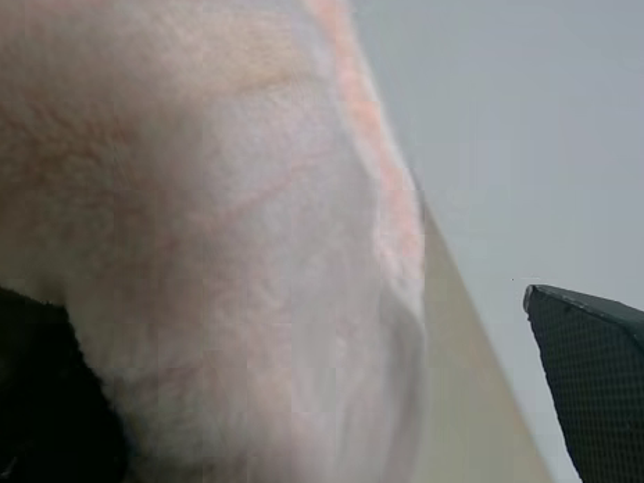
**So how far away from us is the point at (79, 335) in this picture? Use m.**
Around 0.061 metres.

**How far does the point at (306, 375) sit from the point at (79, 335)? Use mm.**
About 29 millimetres, straight-line.

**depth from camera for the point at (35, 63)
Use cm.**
5.6 centimetres, roughly.

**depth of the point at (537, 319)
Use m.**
The point at (537, 319) sits about 0.101 metres away.

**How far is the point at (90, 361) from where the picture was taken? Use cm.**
About 5.9 centimetres from the camera.

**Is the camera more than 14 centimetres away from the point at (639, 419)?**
No.

